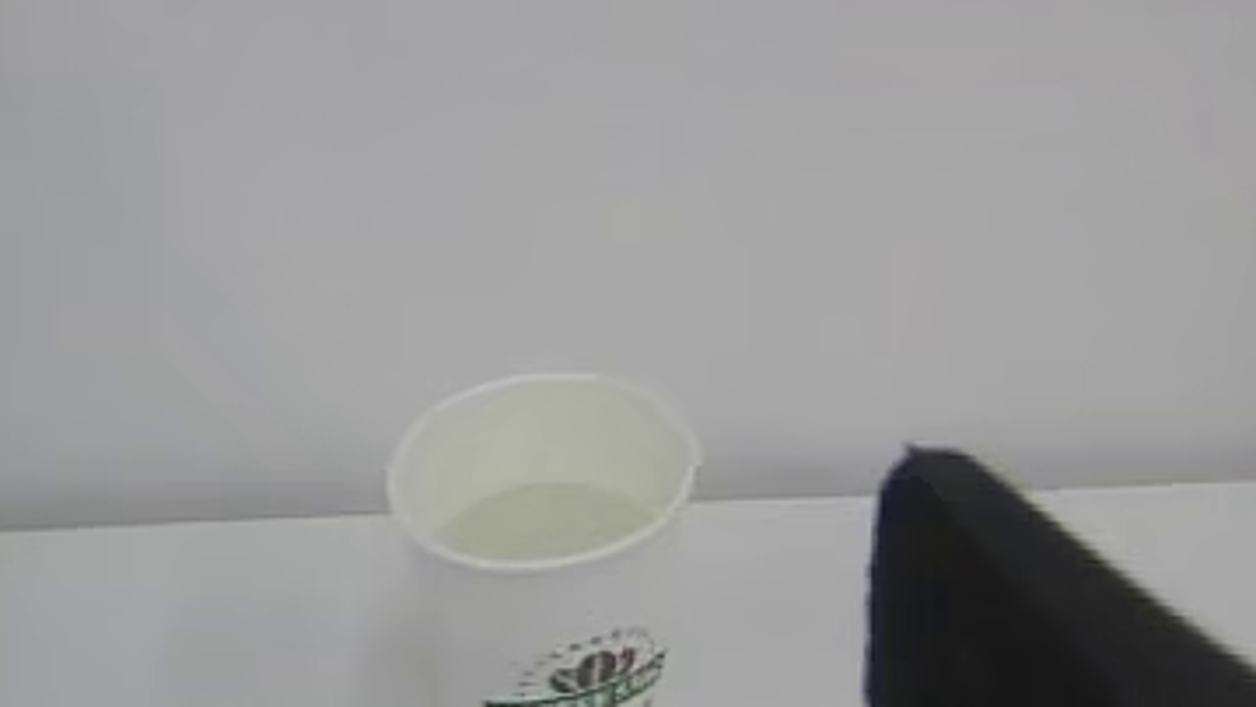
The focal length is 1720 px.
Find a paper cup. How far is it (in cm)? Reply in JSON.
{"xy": [551, 610], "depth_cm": 44.3}
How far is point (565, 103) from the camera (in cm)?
58.7
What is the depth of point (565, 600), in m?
0.441
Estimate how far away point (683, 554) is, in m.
0.607
